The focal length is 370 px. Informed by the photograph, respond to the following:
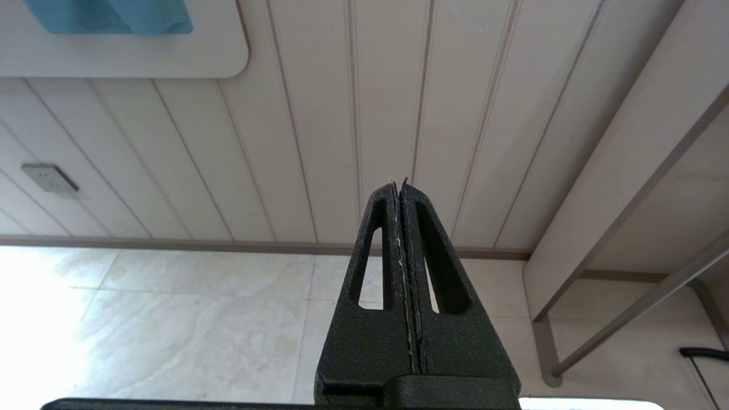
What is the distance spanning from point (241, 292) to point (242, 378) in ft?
0.753

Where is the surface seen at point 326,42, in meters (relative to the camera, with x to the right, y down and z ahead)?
(-0.047, -0.262, 0.549)

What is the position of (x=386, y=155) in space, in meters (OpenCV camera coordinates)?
(0.060, -0.124, 0.751)

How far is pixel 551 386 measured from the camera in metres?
0.872

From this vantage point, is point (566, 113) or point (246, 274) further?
point (246, 274)

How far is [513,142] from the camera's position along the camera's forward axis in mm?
697

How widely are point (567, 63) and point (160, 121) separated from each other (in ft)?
2.358

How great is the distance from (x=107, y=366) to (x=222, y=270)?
36.3cm

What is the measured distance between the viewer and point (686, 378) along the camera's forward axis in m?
0.859

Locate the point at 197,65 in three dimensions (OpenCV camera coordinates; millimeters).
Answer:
(-256, -242, 580)

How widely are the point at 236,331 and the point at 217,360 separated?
8.2cm

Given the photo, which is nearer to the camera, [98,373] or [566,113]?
[566,113]

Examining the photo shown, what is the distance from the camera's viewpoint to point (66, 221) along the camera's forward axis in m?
1.027

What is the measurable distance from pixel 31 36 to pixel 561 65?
83.0 cm

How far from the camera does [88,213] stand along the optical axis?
0.983 meters

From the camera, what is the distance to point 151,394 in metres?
0.918

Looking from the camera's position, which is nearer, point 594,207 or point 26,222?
point 594,207

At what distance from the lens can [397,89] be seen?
615 mm

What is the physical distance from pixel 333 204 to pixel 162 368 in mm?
614

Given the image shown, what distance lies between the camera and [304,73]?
59.4cm

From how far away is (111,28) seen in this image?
1.750 feet
